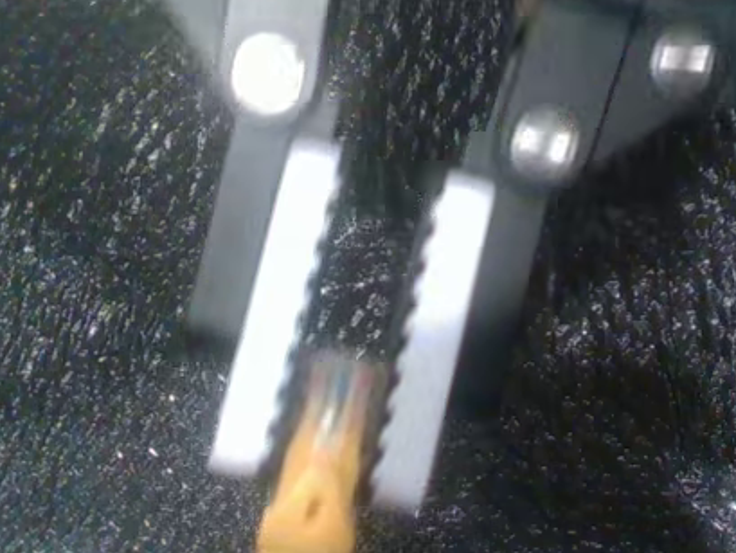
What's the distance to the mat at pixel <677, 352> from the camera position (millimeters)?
373 mm or so.
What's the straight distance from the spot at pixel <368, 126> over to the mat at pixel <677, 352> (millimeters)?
Roughly 142 mm in a straight line.
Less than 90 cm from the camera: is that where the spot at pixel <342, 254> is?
Yes
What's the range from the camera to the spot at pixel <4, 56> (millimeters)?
Looks like 459 mm.
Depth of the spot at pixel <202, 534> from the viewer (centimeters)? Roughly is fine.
Close to 39 cm.
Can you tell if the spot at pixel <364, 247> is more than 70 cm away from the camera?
No
